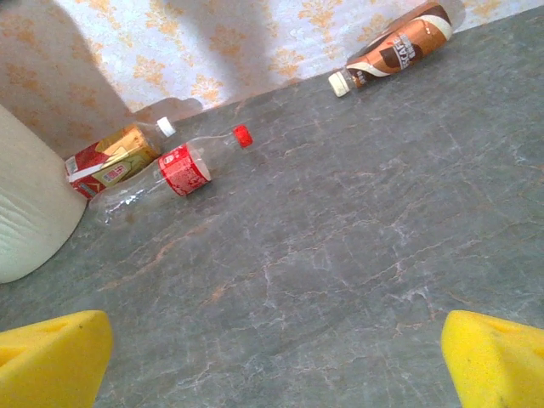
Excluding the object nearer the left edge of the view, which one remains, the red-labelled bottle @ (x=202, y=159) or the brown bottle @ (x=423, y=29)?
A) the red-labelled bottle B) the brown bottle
B) the brown bottle

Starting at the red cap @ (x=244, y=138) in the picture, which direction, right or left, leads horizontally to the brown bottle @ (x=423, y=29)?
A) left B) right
B) right

